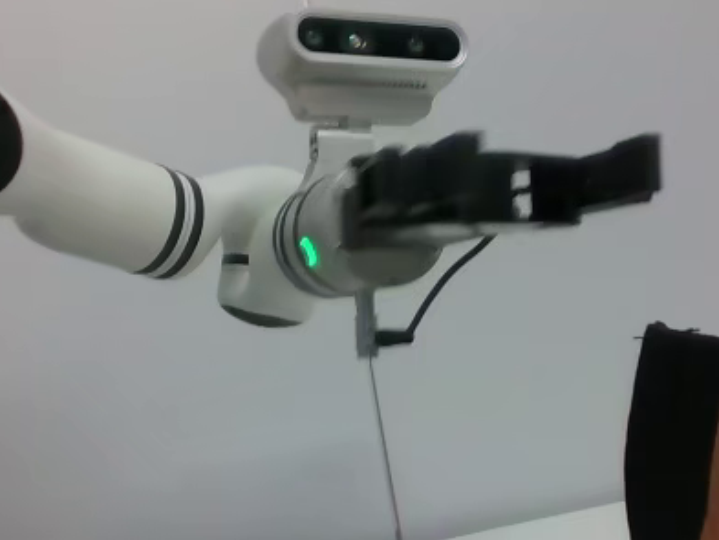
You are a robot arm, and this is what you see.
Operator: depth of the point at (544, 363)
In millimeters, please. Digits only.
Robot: 888
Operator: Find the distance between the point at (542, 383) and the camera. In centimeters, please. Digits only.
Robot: 88.8
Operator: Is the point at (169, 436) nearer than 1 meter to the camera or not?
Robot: Yes.
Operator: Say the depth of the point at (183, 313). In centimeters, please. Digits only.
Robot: 85.1
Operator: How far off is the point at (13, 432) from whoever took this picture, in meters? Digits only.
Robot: 0.838
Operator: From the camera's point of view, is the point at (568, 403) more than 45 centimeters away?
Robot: Yes.
